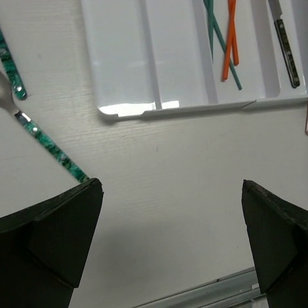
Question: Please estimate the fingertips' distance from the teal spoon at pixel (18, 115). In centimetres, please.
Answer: 25.1 centimeters

